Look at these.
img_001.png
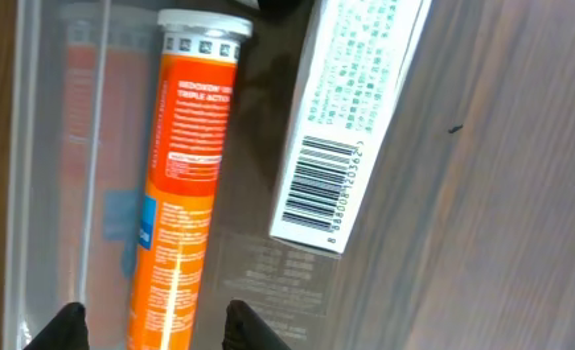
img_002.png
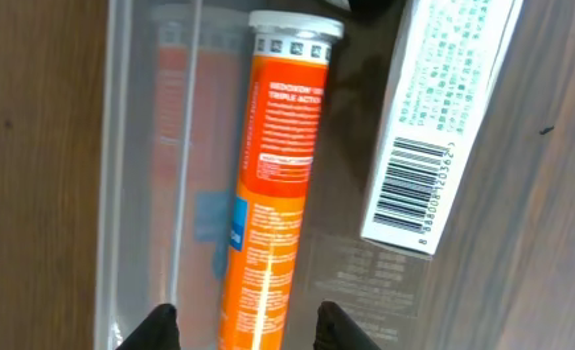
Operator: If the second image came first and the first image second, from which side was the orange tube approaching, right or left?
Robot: right
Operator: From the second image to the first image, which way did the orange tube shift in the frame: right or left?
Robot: left
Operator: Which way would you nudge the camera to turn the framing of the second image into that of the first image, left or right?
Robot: right
